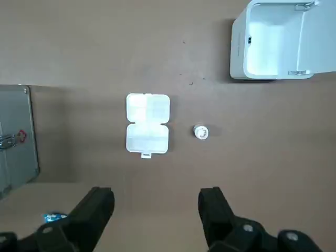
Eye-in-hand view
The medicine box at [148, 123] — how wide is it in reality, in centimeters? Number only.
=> 10.0
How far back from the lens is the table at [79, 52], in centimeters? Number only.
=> 50.9
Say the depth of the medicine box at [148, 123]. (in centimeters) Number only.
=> 53.2
